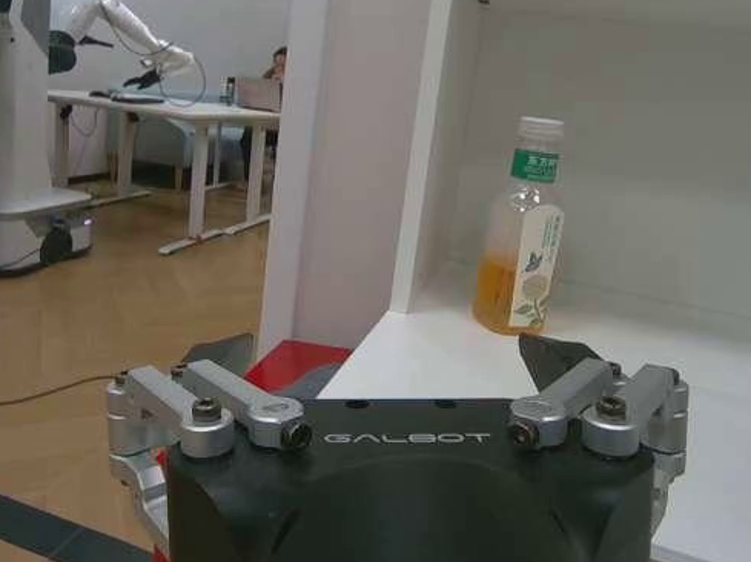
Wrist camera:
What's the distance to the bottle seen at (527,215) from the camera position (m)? About 0.5 m.
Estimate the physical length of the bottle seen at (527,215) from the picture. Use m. About 0.2 m.
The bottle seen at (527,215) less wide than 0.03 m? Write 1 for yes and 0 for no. 0
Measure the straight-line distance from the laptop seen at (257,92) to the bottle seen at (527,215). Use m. About 4.1 m.
